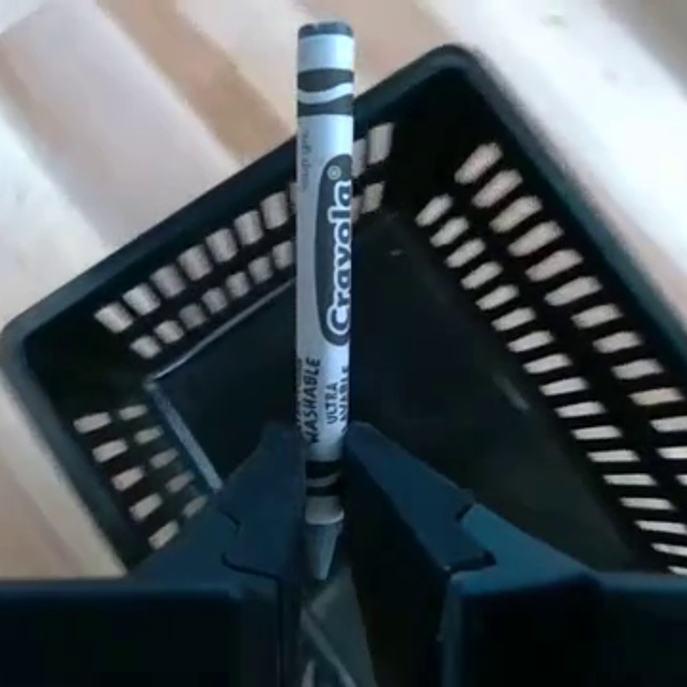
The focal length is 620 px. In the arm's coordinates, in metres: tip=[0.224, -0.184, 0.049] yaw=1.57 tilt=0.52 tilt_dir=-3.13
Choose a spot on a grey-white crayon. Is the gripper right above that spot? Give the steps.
Grey-white crayon: at (333, 275)
Spot straight below the gripper: (310, 447)
Offset right in the image ≈ -0.002 m
Offset up in the image ≈ 0.023 m
Image right, in the arm's axes = (cos(yaw), sin(yaw)) = (cos(1.57), sin(1.57)) = (0.001, 1.000)
Image up, in the arm's axes = (-sin(yaw), cos(yaw)) = (-1.000, 0.001)
Move = offset right * image right + offset up * image up = -0.002 * (0.001, 1.000) + 0.023 * (-1.000, 0.001) = (-0.023, -0.002) m
Target = tip + move = (0.224, -0.184) + (-0.023, -0.002) = (0.201, -0.186) m
Distance to move = sqrt((-0.023)^2 + (-0.002)^2) = 0.023 m
Lined up (within 0.02 m)? 0.023 >= 0.02, so no
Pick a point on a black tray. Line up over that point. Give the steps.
Black tray: at (537, 380)
Spot straight below the gripper: (310, 447)
Offset right in the image ≈ 0.059 m
Offset up in the image ≈ 0.017 m
Image right, in the arm's axes = (cos(yaw), sin(yaw)) = (cos(1.57), sin(1.57)) = (0.001, 1.000)
Image up, in the arm's axes = (-sin(yaw), cos(yaw)) = (-1.000, 0.001)
Move = offset right * image right + offset up * image up = 0.059 * (0.001, 1.000) + 0.017 * (-1.000, 0.001) = (-0.017, 0.059) m
Target = tip + move = (0.224, -0.184) + (-0.017, 0.059) = (0.207, -0.125) m
Distance to move = sqrt((-0.017)^2 + 0.059^2) = 0.061 m
Lined up already (within 0.02 m)? 0.061 >= 0.02, so no
